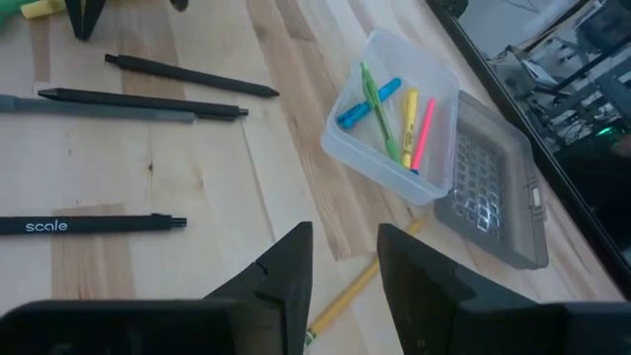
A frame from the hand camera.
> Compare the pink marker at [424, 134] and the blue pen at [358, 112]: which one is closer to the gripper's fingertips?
blue pen
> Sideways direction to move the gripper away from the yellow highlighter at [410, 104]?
left
